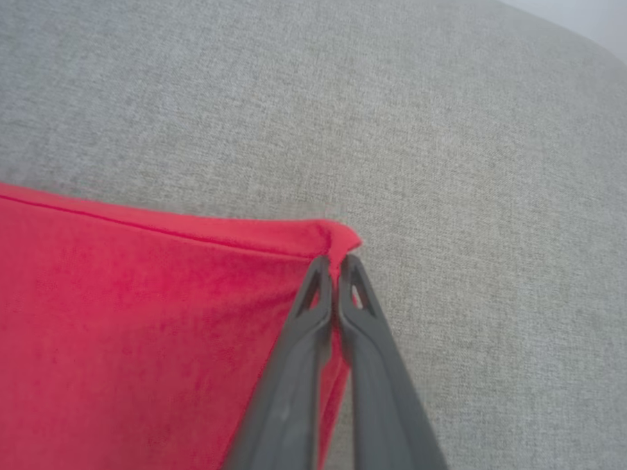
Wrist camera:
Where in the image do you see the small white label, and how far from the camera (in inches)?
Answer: I don't see a small white label.
Find the red hem and give the pixel.
Answer: (327, 234)
Say the depth of the point at (14, 257). (Unit: inches)
Answer: The point at (14, 257) sits about 4.8 in away.
